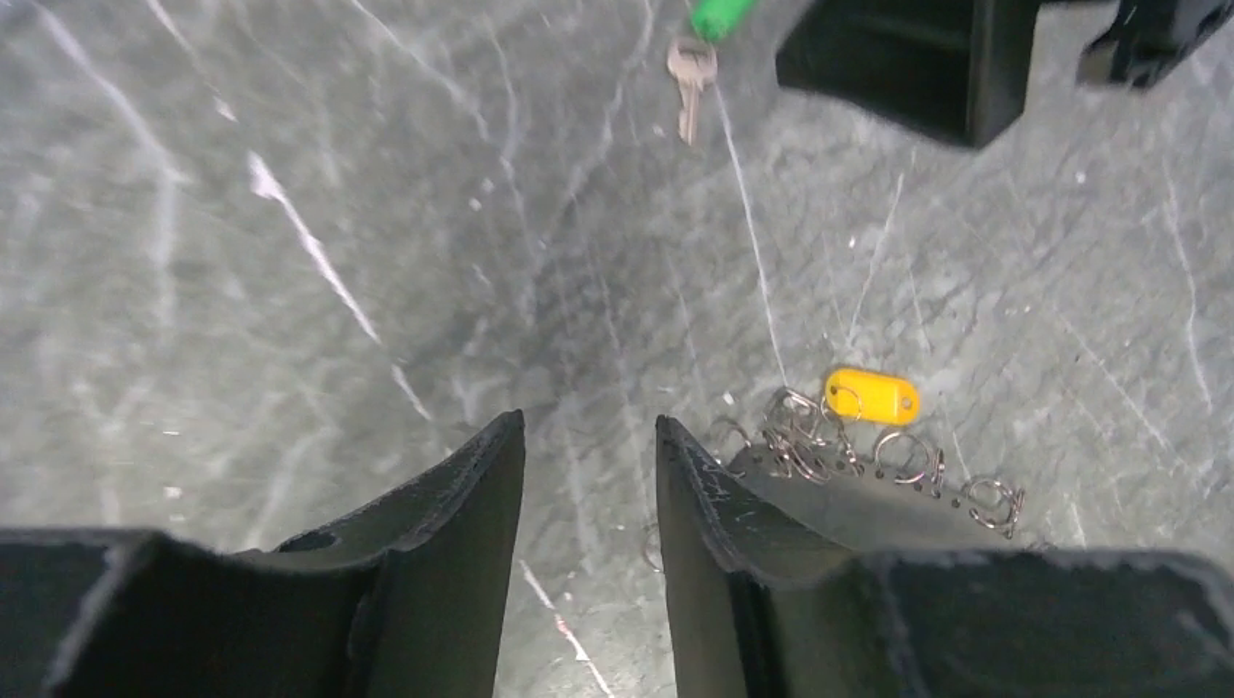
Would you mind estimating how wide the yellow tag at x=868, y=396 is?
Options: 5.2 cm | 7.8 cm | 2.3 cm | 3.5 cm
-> 2.3 cm
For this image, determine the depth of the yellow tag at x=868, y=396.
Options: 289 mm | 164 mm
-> 289 mm
